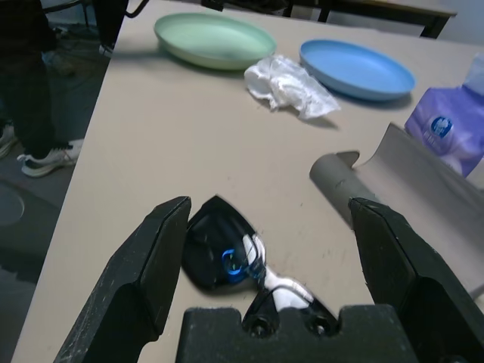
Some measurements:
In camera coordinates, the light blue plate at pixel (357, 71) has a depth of 50 cm.
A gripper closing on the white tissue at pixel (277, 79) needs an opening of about 6 cm.
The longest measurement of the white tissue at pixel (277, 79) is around 10 cm.
